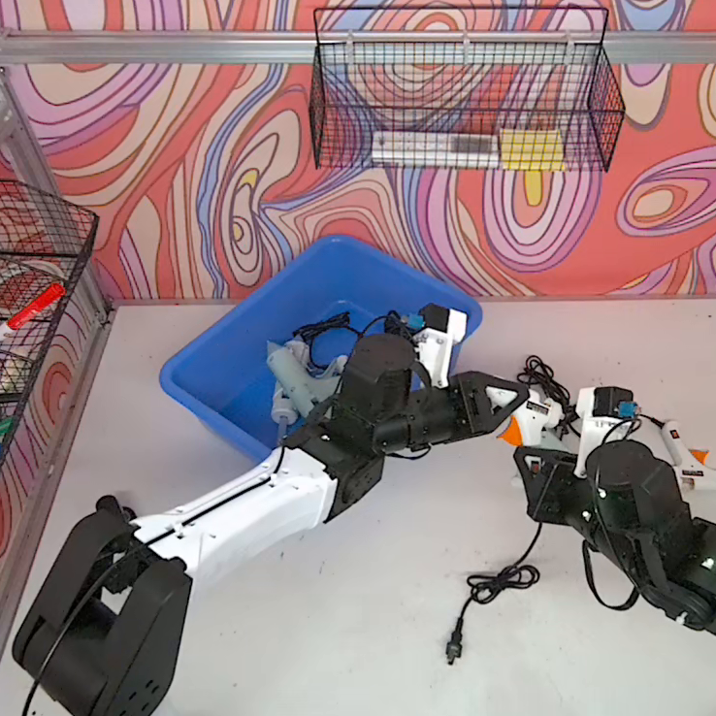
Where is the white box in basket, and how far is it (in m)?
(452, 148), 0.848 m
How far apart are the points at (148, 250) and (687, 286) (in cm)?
93.6
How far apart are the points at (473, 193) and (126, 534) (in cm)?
79.9
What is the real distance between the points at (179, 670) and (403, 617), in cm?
44.8
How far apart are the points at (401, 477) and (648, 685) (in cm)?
40.4
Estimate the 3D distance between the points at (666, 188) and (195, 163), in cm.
72.3
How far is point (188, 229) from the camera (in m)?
1.153
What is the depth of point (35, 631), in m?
0.473
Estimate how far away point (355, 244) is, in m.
1.144
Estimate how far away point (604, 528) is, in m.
0.609
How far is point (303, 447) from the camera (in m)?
0.633
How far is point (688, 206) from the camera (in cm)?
114.0
